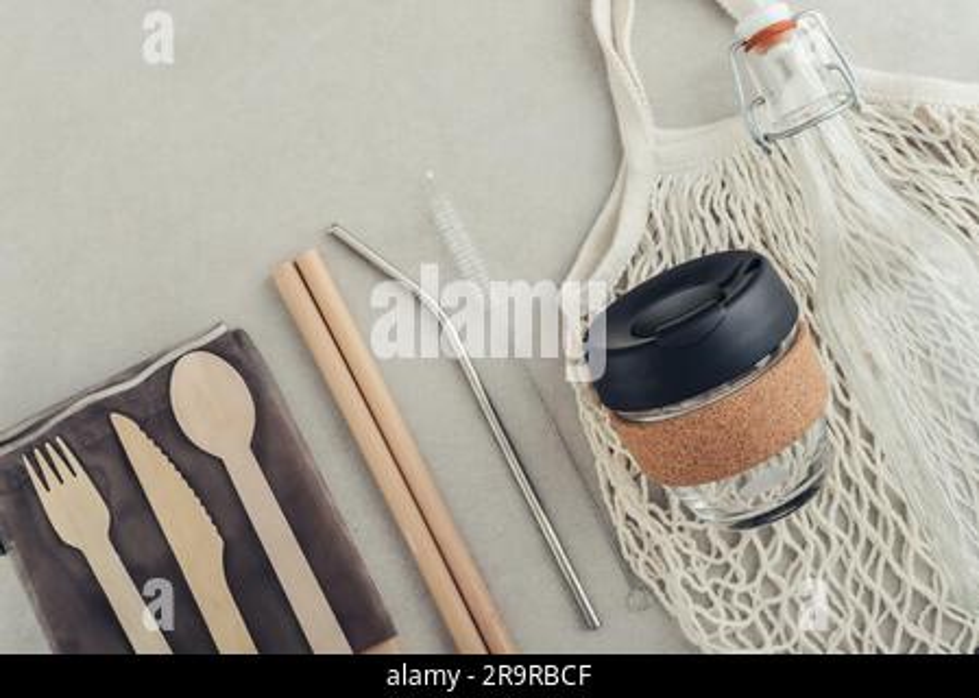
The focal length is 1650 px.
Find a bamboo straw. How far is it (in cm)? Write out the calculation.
Pixel: (406, 452)
Endpoints: (306, 256), (506, 653)
Size in the image = sqrt((506 - 306)^2 + (653 - 256)^2) = 445 px
Actual size ≈ 19.5 cm
Depth = focal length * actual size / size in the image = 1650 * 19.5 / 445 = 72.3 cm
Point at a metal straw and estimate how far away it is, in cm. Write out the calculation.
Pixel: (489, 417)
Endpoints: (341, 225), (598, 627)
Size in the image = sqrt((598 - 341)^2 + (627 - 225)^2) = 477 px
Actual size ≈ 20.8 cm
Depth = focal length * actual size / size in the image = 1650 * 20.8 / 477 = 71.9 cm
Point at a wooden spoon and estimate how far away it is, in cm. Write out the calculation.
Pixel: (230, 441)
Endpoints: (188, 354), (334, 653)
Size in the image = sqrt((334 - 188)^2 + (653 - 354)^2) = 333 px
Actual size ≈ 14.3 cm
Depth = focal length * actual size / size in the image = 1650 * 14.3 / 333 = 70.9 cm
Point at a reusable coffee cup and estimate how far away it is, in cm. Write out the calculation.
Pixel: (718, 389)
Endpoints: (663, 273), (777, 520)
Size in the image = sqrt((777 - 663)^2 + (520 - 273)^2) = 272 px
Actual size ≈ 10.7 cm
Depth = focal length * actual size / size in the image = 1650 * 10.7 / 272 = 64.9 cm
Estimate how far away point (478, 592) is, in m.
0.712
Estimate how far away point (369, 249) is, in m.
0.744
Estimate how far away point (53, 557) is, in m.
0.697
